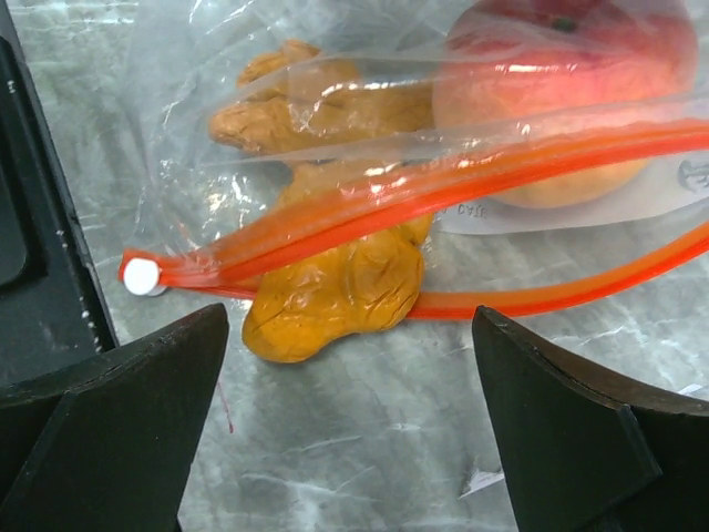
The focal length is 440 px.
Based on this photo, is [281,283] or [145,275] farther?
[145,275]

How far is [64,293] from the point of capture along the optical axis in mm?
183

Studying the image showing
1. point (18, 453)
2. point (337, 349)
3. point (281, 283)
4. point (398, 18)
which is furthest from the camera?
point (398, 18)

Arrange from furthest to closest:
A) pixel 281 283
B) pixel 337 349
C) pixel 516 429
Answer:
pixel 337 349 > pixel 281 283 > pixel 516 429

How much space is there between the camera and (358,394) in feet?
0.577

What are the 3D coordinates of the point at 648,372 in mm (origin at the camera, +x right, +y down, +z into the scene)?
(116, 44, 174)

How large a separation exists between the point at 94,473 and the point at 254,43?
0.606 feet

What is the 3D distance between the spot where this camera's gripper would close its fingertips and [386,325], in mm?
18

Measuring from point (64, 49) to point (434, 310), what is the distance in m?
0.208

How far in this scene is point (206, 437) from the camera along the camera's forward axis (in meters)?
0.175

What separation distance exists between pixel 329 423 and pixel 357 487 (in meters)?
0.026

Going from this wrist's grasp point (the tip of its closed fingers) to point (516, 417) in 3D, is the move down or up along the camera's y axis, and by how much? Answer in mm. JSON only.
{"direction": "down", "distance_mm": 20}

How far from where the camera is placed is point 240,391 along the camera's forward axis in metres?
0.177

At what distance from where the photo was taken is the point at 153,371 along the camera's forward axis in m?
0.100

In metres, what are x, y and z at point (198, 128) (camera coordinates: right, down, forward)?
(-0.074, -0.061, 0.194)

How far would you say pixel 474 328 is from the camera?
0.494 ft

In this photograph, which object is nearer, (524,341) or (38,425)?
(38,425)

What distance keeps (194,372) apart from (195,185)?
0.097 metres

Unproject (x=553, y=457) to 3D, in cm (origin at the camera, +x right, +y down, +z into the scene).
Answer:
(3.8, 3.9, 8.7)

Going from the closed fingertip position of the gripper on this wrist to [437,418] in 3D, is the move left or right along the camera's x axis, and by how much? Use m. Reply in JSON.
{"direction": "right", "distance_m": 0.035}

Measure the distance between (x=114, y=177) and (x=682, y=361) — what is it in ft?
0.830

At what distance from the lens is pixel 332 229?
13.5 centimetres

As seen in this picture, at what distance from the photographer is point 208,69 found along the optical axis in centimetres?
19.8

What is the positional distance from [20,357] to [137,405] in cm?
12.6

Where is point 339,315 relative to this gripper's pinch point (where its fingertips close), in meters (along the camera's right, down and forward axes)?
(-0.003, 0.000, 0.008)

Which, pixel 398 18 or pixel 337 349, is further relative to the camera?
pixel 398 18

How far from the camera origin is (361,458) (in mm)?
172
